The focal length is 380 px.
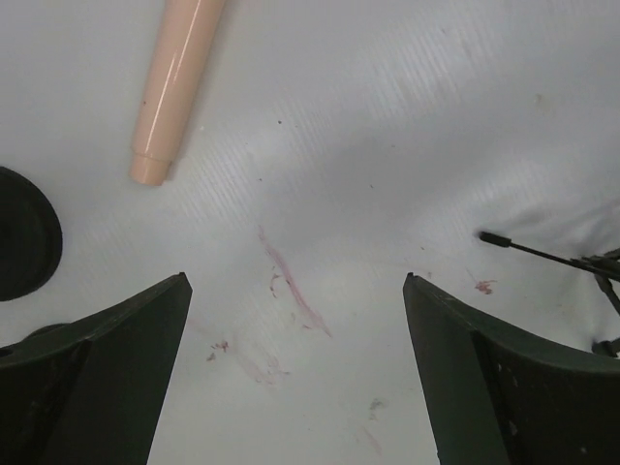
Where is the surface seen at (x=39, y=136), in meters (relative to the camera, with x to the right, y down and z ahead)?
(-0.208, -0.077, 0.285)

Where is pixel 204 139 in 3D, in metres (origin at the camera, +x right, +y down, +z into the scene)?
(-0.082, -0.075, 0.288)

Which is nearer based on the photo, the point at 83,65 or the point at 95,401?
the point at 95,401

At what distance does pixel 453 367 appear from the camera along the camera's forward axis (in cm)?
9.8

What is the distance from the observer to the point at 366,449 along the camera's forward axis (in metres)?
0.355

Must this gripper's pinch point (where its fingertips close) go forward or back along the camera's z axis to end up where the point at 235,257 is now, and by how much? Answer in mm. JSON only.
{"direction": "forward", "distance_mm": 161}

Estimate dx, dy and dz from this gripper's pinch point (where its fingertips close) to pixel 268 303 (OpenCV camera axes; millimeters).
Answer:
(-30, 37, 170)

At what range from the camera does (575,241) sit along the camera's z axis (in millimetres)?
313

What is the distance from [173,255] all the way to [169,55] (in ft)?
0.487

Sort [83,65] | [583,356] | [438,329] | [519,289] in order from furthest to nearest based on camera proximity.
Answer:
1. [519,289]
2. [83,65]
3. [438,329]
4. [583,356]

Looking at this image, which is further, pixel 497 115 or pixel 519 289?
pixel 519 289

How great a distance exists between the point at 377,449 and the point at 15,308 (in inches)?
13.52

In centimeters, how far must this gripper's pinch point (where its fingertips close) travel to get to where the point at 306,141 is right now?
16.8

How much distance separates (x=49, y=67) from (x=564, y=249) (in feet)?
1.400

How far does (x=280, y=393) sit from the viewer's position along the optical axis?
0.339m

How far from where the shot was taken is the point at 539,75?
282 millimetres

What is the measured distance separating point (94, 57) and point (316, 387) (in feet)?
1.042

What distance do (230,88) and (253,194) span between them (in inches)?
3.15

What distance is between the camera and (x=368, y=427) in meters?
0.349

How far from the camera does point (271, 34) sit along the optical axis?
0.272 metres

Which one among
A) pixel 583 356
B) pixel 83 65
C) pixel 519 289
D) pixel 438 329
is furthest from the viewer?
pixel 519 289

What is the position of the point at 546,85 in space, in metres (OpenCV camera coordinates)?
(0.178, -0.115, 0.284)

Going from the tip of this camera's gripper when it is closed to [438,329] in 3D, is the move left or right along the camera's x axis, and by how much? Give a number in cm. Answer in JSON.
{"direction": "right", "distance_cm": 4.3}

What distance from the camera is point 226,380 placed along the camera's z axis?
335 millimetres

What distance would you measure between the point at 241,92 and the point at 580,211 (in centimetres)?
28.7

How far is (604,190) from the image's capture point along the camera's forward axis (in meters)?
0.303

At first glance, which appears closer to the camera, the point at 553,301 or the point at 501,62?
the point at 501,62
